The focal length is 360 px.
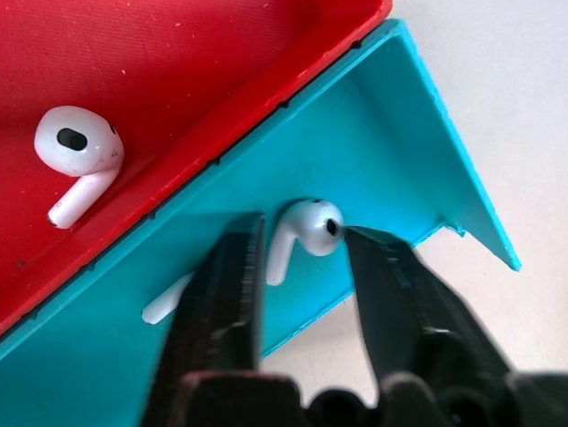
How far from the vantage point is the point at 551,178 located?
0.413 feet

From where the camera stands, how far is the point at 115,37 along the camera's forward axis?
84mm

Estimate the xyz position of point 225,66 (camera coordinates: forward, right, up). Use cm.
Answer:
(9.2, -1.5, 3.8)

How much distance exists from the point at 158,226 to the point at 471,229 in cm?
8.5

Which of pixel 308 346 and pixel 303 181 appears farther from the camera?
pixel 308 346

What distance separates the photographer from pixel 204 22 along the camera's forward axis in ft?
0.287

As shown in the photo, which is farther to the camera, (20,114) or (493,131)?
(493,131)

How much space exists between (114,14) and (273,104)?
4.7 cm

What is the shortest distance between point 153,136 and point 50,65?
2.8 cm

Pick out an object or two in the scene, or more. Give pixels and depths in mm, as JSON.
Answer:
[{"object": "blue tray", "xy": [376, 132], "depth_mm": 102}, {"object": "small white earbud", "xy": [308, 221], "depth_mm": 98}]

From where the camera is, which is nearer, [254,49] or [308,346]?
[254,49]

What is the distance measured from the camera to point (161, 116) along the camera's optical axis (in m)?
0.094

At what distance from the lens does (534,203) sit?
0.423ft

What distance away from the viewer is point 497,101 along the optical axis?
10.9 centimetres

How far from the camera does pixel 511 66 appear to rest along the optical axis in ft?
0.347

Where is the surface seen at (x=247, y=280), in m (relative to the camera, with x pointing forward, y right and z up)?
(0.069, -0.007, -0.013)

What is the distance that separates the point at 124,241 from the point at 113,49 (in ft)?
0.155

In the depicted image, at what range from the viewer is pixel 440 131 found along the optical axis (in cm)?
7.7
